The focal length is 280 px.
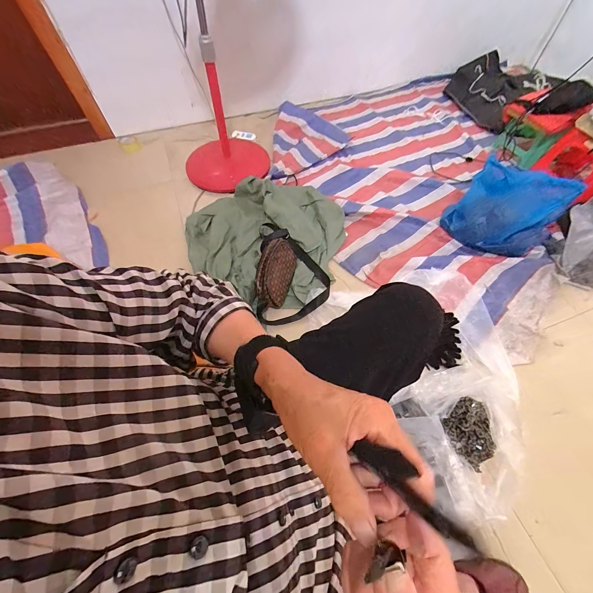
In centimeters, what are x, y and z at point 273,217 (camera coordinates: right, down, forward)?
(-9.7, -32.7, 114.1)

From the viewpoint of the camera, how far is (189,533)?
0.580 feet

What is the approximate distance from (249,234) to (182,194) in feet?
1.492

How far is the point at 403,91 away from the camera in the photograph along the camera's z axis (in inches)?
75.94

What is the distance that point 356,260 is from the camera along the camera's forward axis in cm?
106.7

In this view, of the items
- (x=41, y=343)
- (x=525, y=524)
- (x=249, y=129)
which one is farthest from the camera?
(x=249, y=129)

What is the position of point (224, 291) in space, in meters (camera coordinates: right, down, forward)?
(-0.085, -0.006, 0.327)

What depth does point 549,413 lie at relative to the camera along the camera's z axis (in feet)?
2.626

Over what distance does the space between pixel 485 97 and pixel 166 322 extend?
2.390 m

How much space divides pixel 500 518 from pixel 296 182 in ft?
4.613

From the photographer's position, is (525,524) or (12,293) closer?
(12,293)

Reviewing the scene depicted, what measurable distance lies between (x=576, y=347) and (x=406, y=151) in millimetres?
1164

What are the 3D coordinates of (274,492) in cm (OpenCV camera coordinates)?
(-2.1, 19.3, 27.2)

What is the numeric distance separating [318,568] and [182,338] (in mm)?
275

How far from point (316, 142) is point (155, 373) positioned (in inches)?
64.26

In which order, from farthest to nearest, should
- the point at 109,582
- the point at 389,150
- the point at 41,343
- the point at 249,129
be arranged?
the point at 249,129 → the point at 389,150 → the point at 41,343 → the point at 109,582

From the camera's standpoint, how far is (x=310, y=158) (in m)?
1.491

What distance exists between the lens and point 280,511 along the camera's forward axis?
261mm

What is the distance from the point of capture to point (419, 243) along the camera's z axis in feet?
3.670

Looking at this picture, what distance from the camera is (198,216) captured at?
122.4cm

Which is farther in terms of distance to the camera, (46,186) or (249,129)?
(249,129)

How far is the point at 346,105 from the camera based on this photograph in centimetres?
182.7

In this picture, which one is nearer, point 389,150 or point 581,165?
point 581,165
